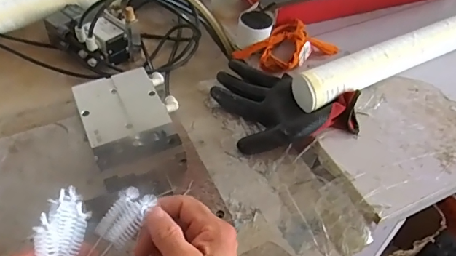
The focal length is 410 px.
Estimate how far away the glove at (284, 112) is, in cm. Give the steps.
Endpoints: (209, 92), (359, 129)
Real size ≈ 20.0 cm
Size in pixels = sqrt((359 - 209)^2 + (129 - 92)^2) = 154 px
Depth = focal length * real size / size in pixels = 410 * 20.0 / 154 = 53.2 cm
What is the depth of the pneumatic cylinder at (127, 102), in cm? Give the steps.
Endpoints: (76, 106), (162, 81)
Real size ≈ 11.3 cm
Size in pixels = sqrt((162 - 76)^2 + (106 - 81)^2) = 90 px
Depth = focal length * real size / size in pixels = 410 * 11.3 / 90 = 51.5 cm
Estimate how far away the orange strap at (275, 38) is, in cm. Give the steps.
Endpoints: (232, 56), (338, 49)
Real size ≈ 15.8 cm
Size in pixels = sqrt((338 - 232)^2 + (56 - 49)^2) = 106 px
Depth = focal length * real size / size in pixels = 410 * 15.8 / 106 = 61.1 cm
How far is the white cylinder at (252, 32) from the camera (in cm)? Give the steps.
Endpoints: (251, 10), (251, 45)
Real size ≈ 5.1 cm
Size in pixels = 45 - 10 = 35 px
Depth = focal length * real size / size in pixels = 410 * 5.1 / 35 = 59.7 cm
